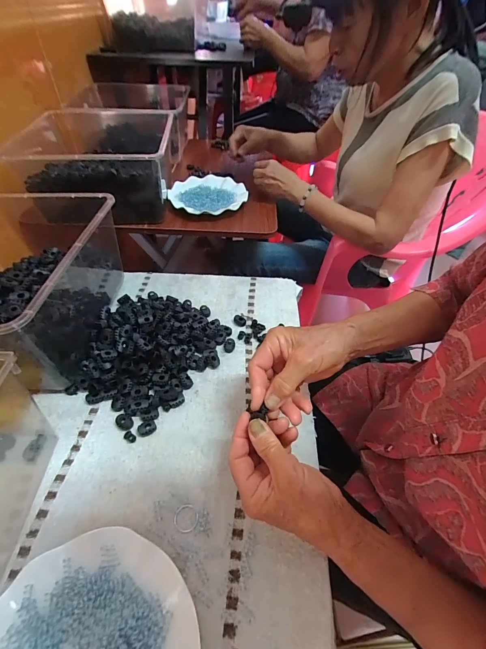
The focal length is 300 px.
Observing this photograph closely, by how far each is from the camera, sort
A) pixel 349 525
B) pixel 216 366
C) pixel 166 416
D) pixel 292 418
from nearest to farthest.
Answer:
pixel 349 525 < pixel 292 418 < pixel 166 416 < pixel 216 366

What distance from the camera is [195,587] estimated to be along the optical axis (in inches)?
10.95

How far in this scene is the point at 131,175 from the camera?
0.577 meters

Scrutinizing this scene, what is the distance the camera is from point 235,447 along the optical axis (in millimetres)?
302

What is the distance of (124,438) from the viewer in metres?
0.369

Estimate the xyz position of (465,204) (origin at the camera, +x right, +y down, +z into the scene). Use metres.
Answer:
(0.563, -0.302, 0.766)

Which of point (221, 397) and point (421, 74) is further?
point (421, 74)

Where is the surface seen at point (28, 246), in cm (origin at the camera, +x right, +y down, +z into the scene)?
(-48.7, -17.7, 68.7)

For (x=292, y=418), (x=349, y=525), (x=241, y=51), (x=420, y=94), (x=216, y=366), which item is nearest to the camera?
(x=349, y=525)

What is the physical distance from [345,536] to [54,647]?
0.837 feet

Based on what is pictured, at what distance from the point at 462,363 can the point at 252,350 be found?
27.1 centimetres

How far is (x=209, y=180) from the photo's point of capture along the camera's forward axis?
0.762 meters

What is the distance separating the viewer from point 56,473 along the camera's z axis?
343 mm

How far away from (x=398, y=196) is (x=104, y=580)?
73.3cm

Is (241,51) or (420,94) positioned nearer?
(420,94)

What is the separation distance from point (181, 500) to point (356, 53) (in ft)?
2.462

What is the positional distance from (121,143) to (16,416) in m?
0.889

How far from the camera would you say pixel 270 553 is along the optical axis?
11.77 inches

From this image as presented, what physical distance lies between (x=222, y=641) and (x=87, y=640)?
111mm

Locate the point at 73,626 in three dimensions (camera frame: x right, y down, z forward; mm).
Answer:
(-143, 255, 255)

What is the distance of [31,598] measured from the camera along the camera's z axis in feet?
0.856

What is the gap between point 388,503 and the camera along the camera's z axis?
0.342 meters

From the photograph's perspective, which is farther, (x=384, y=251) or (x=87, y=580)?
(x=384, y=251)
